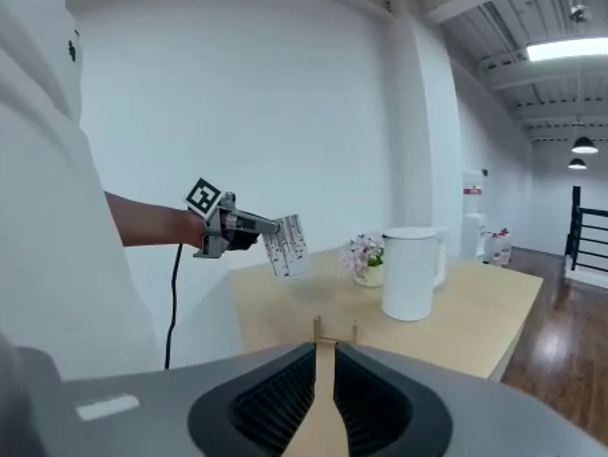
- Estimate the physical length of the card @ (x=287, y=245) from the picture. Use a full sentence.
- The longest visible dimension of the card @ (x=287, y=245) is 5.3 inches.
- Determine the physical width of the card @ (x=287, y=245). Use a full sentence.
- The card @ (x=287, y=245) has a width of 3.5 inches.
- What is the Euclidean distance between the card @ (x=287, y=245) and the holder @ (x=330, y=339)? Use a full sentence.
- The distance separating the card @ (x=287, y=245) and the holder @ (x=330, y=339) is roughly 9.2 inches.
